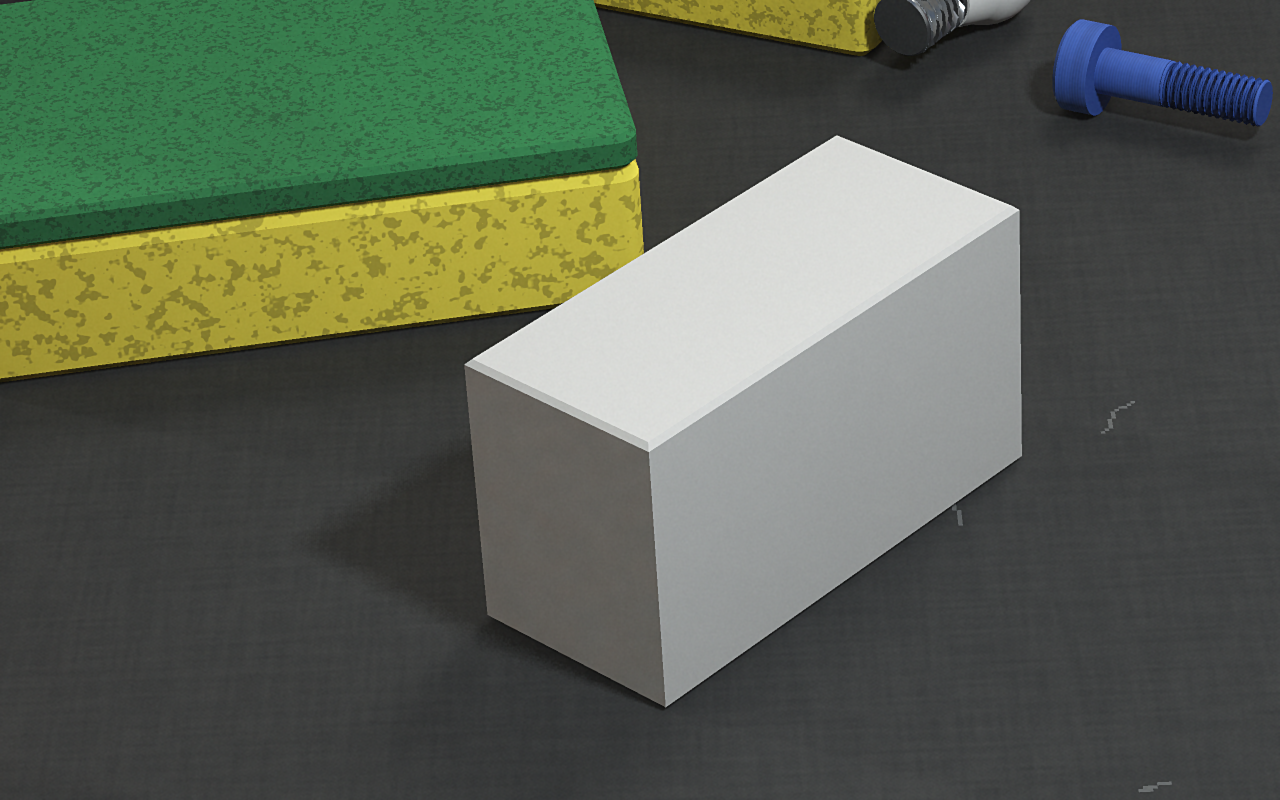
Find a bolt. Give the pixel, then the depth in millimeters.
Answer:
[1148, 79], 723 millimeters

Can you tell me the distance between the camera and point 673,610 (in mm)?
598

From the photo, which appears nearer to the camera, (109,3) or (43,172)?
(43,172)

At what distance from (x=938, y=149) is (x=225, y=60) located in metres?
0.119

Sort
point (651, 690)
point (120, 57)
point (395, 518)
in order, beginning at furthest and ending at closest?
point (120, 57) > point (395, 518) > point (651, 690)

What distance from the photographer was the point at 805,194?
632mm

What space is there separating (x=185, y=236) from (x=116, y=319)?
18 mm

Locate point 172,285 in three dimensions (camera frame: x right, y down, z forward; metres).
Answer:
(-0.072, -0.018, 0.677)

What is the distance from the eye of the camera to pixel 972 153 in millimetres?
726

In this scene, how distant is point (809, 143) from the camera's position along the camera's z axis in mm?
732

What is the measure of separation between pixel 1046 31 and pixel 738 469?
0.610 ft

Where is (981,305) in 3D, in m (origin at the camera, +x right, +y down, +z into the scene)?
(0.049, -0.013, 0.628)

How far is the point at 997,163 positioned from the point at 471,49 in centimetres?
9.0

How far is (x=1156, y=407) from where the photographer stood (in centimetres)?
66.0

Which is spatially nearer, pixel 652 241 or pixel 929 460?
pixel 929 460

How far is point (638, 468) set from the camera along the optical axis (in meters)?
0.584

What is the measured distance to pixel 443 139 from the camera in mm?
679

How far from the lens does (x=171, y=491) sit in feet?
2.154
